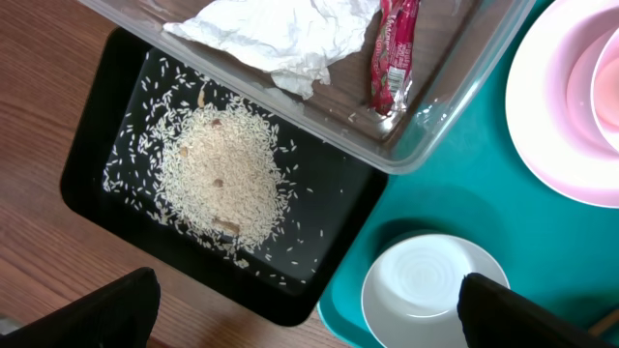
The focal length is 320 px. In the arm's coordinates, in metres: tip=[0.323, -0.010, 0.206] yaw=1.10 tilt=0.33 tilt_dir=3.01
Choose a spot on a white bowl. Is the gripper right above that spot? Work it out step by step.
White bowl: at (418, 272)
Spot straight below the gripper: (336, 175)
Error right in the picture ~ 0.081 m
Error up in the picture ~ -0.092 m
Picture right, in the arm's axes = (cos(yaw), sin(yaw)) = (cos(1.10), sin(1.10)) = (0.454, 0.891)
Picture up, in the arm's axes = (-sin(yaw), cos(yaw)) = (-0.891, 0.454)
Move = error right * picture right + error up * picture up = 0.081 * (0.454, 0.891) + (-0.092) * (-0.891, 0.454) = (0.119, 0.030) m
Target = tip + move = (0.323, -0.010) + (0.119, 0.030) = (0.442, 0.020) m
Distance to move = sqrt(0.119**2 + 0.030**2) = 0.123 m
Lined up (within 0.02 m)? 0.123 >= 0.02, so no
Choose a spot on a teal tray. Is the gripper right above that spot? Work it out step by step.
Teal tray: at (474, 196)
Spot straight below the gripper: (336, 175)
Error right in the picture ~ 0.128 m
Error up in the picture ~ -0.016 m
Picture right, in the arm's axes = (cos(yaw), sin(yaw)) = (cos(1.10), sin(1.10)) = (0.454, 0.891)
Picture up, in the arm's axes = (-sin(yaw), cos(yaw)) = (-0.891, 0.454)
Move = error right * picture right + error up * picture up = 0.128 * (0.454, 0.891) + (-0.016) * (-0.891, 0.454) = (0.072, 0.107) m
Target = tip + move = (0.323, -0.010) + (0.072, 0.107) = (0.395, 0.097) m
Distance to move = sqrt(0.072**2 + 0.107**2) = 0.129 m
Lined up (within 0.02 m)? 0.129 >= 0.02, so no
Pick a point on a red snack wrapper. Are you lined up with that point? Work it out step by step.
Red snack wrapper: at (392, 58)
Spot straight below the gripper: (336, 175)
Error right in the picture ~ 0.041 m
Error up in the picture ~ 0.100 m
Picture right, in the arm's axes = (cos(yaw), sin(yaw)) = (cos(1.10), sin(1.10)) = (0.454, 0.891)
Picture up, in the arm's axes = (-sin(yaw), cos(yaw)) = (-0.891, 0.454)
Move = error right * picture right + error up * picture up = 0.041 * (0.454, 0.891) + 0.100 * (-0.891, 0.454) = (-0.070, 0.082) m
Target = tip + move = (0.323, -0.010) + (-0.070, 0.082) = (0.253, 0.072) m
Distance to move = sqrt((-0.070)**2 + 0.082**2) = 0.108 m
Lined up (within 0.02 m)? 0.108 >= 0.02, so no
